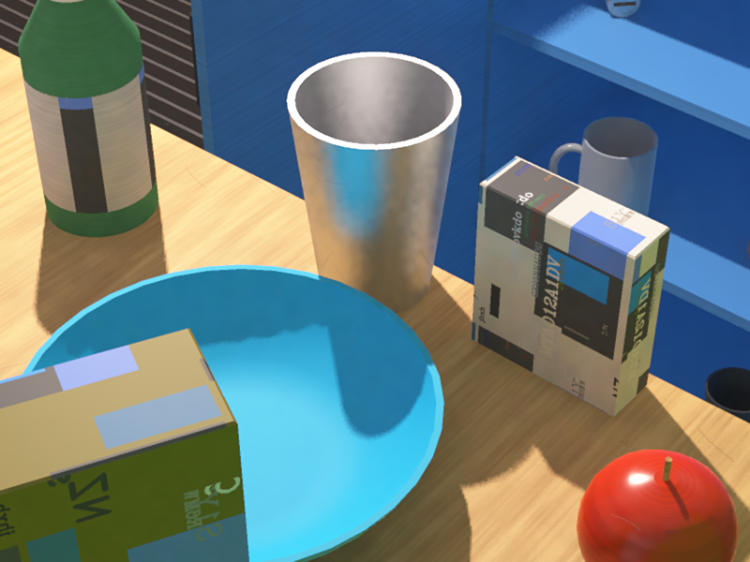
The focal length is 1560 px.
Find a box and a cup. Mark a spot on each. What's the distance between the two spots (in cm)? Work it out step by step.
Box: at (567, 284), depth ~ 64.8 cm
Cup: at (375, 185), depth ~ 66.3 cm
Offset across the image ~ 9.0 cm
Depth offset = 66.3 - 64.8 = 1.5 cm
Distance = sqrt(offset across the image**2 + depth offset**2) = sqrt(9.0**2 + 1.5**2) = 9.1 cm
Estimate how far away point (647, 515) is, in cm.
56.3
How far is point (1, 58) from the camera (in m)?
0.89
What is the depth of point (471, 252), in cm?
198.9
